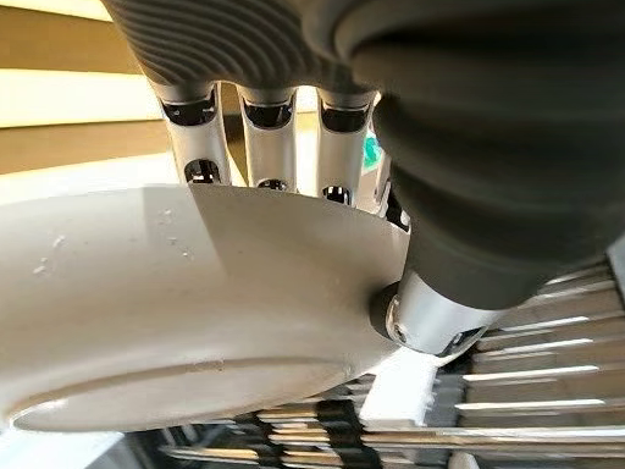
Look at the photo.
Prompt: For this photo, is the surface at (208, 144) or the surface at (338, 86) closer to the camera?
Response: The surface at (338, 86)

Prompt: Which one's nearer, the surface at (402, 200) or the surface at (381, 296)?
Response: The surface at (402, 200)

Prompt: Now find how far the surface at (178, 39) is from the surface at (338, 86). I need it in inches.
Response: 1.8 inches

